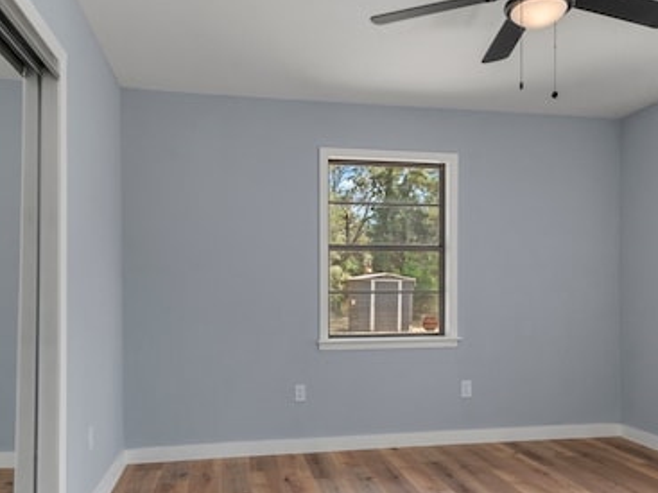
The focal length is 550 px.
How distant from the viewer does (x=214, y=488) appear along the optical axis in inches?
124

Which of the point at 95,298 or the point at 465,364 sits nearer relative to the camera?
the point at 95,298

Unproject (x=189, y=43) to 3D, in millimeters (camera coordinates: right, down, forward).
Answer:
(-771, -1112, 3163)

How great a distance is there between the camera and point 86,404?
2.71 metres

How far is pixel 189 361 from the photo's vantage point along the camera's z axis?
3786 millimetres

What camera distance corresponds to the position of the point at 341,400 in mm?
3921

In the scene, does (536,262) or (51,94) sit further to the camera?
(536,262)

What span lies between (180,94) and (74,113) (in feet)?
4.47

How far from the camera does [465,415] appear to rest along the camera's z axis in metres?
4.06

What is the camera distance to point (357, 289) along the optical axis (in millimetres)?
4134

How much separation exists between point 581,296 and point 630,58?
1.80m

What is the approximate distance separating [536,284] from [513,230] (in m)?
0.46

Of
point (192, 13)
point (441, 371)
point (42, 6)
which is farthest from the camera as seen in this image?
point (441, 371)

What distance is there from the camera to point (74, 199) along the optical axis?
8.42 feet

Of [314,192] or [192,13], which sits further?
[314,192]

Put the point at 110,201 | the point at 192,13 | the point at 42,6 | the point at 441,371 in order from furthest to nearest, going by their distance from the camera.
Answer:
the point at 441,371, the point at 110,201, the point at 192,13, the point at 42,6

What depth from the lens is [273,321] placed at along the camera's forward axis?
3.89 metres

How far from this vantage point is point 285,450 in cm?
381

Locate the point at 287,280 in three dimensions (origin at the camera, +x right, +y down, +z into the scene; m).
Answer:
(-0.29, 0.25, 3.94)

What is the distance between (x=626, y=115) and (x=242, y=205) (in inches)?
120

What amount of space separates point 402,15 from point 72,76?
1.50 m

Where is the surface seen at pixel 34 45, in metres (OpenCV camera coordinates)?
(-1.09, -0.74, 2.14)

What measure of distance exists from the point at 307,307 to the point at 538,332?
5.97 ft
